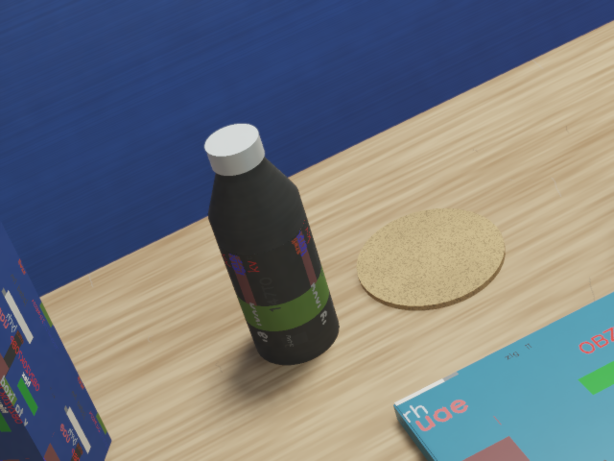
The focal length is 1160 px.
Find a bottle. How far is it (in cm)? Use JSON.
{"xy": [269, 250], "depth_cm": 63.9}
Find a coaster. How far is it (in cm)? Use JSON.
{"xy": [431, 259], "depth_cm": 73.0}
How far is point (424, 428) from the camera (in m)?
0.610
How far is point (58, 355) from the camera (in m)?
0.624
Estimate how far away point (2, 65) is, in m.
0.926
